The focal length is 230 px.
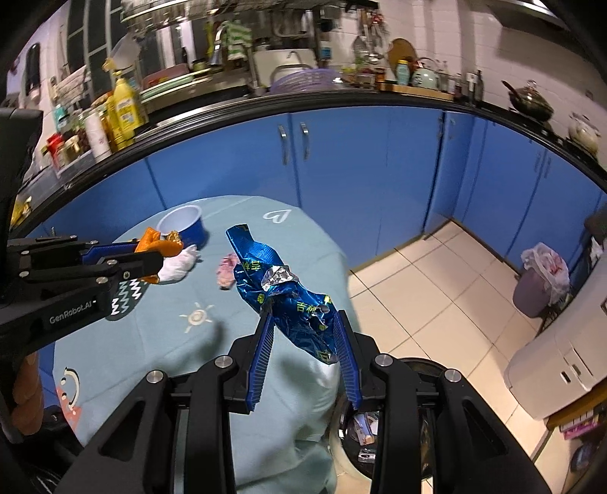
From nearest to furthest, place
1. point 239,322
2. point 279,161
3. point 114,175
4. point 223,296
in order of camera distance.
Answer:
point 239,322, point 223,296, point 114,175, point 279,161

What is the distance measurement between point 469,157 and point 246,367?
4.819 feet

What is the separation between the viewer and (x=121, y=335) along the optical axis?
246 mm

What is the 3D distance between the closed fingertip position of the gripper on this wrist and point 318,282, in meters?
0.167

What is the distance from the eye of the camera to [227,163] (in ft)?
1.722

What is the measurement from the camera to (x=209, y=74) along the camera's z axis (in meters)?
0.614

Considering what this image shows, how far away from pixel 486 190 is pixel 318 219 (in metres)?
1.037

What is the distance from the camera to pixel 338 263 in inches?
12.57

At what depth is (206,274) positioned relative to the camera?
1.062 feet

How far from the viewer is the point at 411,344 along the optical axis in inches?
31.33

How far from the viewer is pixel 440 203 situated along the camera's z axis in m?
1.104

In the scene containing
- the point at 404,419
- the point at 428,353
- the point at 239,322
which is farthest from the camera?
the point at 428,353

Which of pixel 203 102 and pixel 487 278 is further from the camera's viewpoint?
pixel 487 278

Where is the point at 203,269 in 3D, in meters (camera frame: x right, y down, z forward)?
(-0.151, 0.017, 0.330)

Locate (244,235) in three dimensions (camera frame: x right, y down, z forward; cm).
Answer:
(-3.5, -1.4, 13.5)

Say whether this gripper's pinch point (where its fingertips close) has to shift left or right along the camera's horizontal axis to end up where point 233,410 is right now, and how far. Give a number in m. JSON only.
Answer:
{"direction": "left", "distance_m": 0.023}

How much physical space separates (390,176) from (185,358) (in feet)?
2.872

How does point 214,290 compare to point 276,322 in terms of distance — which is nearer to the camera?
point 276,322

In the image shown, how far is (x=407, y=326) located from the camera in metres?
0.854

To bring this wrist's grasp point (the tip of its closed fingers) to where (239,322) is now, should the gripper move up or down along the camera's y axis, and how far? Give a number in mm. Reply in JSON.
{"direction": "down", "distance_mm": 38}

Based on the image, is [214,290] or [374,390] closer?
[374,390]

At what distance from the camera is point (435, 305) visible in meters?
0.907

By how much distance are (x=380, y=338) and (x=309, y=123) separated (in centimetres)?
78.1

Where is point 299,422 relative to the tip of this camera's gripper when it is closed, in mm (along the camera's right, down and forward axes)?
(-4, 113, 45)

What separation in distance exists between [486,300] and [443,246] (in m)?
0.417

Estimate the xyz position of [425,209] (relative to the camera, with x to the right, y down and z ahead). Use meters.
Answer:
(0.646, -0.254, 1.088)

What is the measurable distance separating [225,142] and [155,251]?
44.9 centimetres
